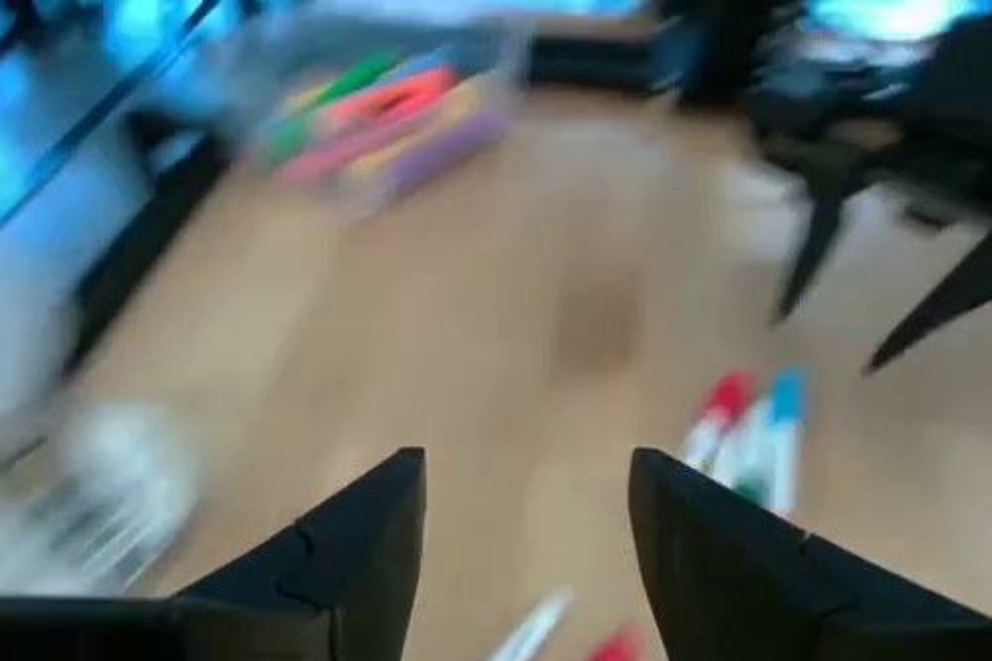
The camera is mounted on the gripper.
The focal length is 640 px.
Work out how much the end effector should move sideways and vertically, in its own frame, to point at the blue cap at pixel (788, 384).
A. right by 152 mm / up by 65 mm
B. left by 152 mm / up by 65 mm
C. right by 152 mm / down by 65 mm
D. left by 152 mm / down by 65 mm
C
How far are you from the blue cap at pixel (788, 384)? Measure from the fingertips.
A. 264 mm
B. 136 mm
A
